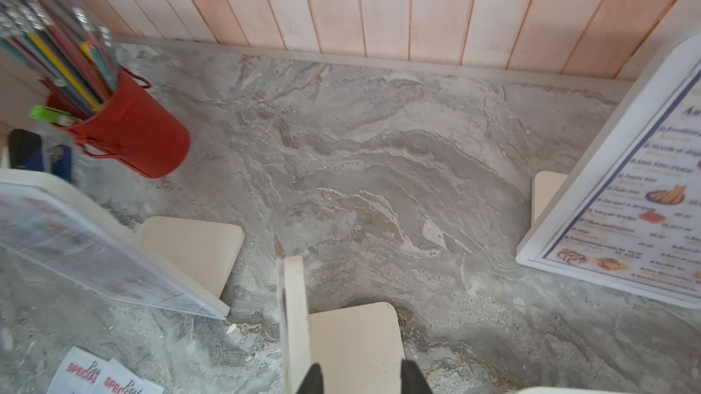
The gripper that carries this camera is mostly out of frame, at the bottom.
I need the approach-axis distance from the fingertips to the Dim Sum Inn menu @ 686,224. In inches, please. 5.1
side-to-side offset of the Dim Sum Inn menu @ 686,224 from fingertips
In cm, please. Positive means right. 23.9
